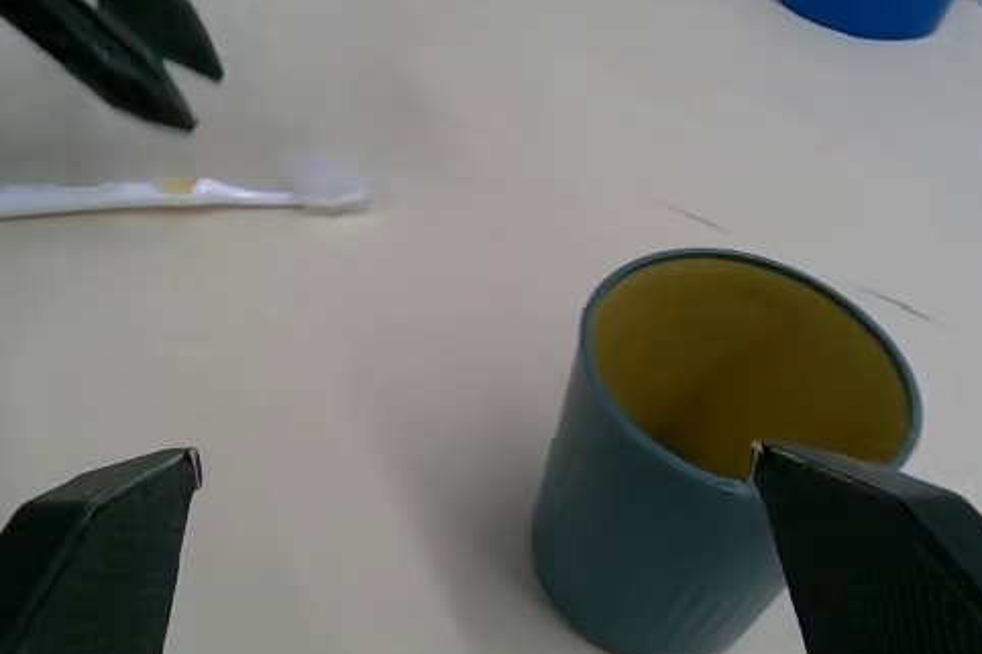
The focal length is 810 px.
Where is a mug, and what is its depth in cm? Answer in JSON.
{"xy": [807, 373], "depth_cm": 21.2}
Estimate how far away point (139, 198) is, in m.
0.34
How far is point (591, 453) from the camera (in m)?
0.19
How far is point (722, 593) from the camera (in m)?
0.19
